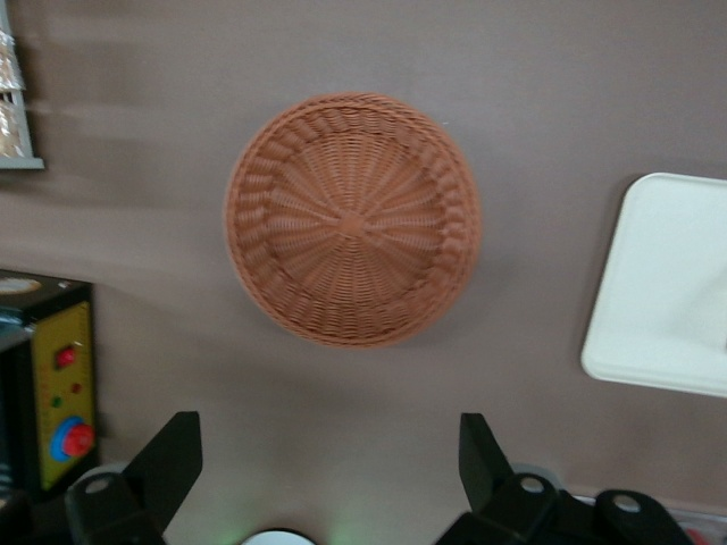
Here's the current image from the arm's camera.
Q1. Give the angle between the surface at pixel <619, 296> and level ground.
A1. 0°

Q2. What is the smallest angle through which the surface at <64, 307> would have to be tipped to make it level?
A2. 88°

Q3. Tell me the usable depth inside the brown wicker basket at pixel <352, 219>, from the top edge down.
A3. 4.8 centimetres

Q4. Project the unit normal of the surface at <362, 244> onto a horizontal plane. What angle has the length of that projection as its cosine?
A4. 89°

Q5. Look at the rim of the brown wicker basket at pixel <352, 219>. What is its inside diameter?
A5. 27.4 centimetres

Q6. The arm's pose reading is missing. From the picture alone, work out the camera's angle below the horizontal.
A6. 75°

